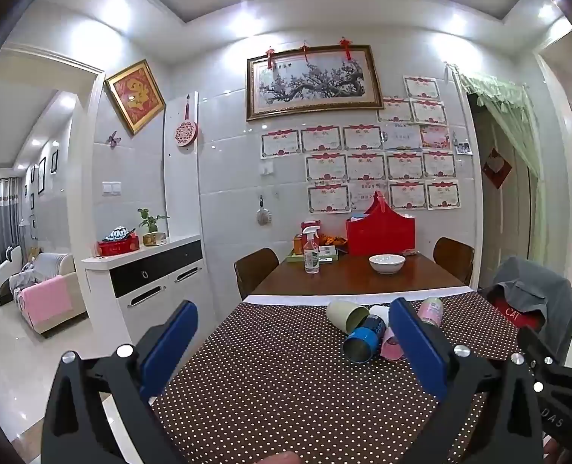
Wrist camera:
does the spot at (335, 391) sit closer to the lens than the spot at (441, 118) does
yes
depth of the spot at (242, 245)
[metres] Just the number.
1.71
Taking 0.2 metres as the threshold, is the blue cup at (365, 340) beyond it from the camera?
yes
